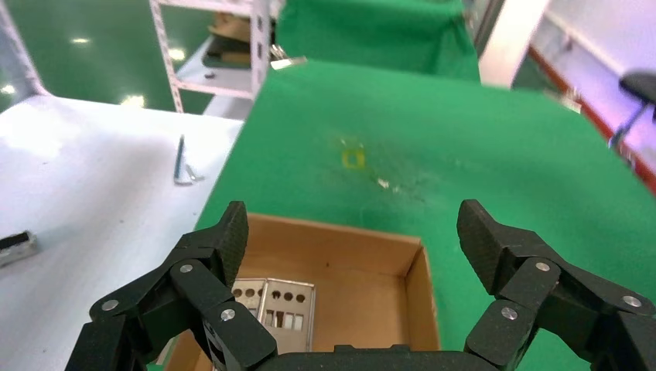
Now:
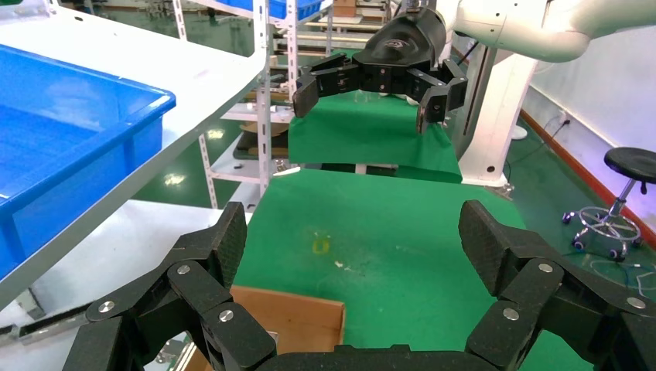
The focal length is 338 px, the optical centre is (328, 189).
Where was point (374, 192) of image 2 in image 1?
[411, 92]
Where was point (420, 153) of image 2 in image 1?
[437, 58]
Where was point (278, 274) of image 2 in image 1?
[299, 197]
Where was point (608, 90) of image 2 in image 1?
[623, 7]
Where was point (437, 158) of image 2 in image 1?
[457, 66]
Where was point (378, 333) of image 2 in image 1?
[459, 281]
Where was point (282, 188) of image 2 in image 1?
[285, 81]
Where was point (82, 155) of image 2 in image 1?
out of view
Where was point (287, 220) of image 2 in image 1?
[300, 123]
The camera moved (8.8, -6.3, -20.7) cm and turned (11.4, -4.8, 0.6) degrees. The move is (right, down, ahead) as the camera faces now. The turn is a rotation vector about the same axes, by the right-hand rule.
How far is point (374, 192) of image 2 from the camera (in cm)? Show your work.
Match in image 1: (411, 92)
Lens distortion: small
With the camera's turn undone = (411, 92) rotated by (-11.4, 4.8, -0.6) degrees = (437, 159)
Disparity in x = 437 - 374 = 63 px
Pixels from centre = 437 - 328 = 109 px
Depth = (focal length * move right - pixels from centre * move ahead) / disparity = (338 * 8.8 - 109 * (-20.7)) / 63 = (2974.4 - (-2256.3)) / 63 = 5230.7 / 63 = 83.0 cm
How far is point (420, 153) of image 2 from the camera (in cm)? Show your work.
Match in image 1: (437, 58)
Lens distortion: small
With the camera's turn undone = (437, 58) rotated by (-11.4, 4.8, -0.6) degrees = (461, 127)
Disparity in x = 461 - 420 = 41 px
Pixels from centre = 461 - 328 = 133 px
Depth = (focal length * move right - pixels from centre * move ahead) / disparity = (338 * 8.8 - 133 * (-20.7)) / 41 = (2974.4 - (-2753.1)) / 41 = 5727.5 / 41 = 139.7 cm
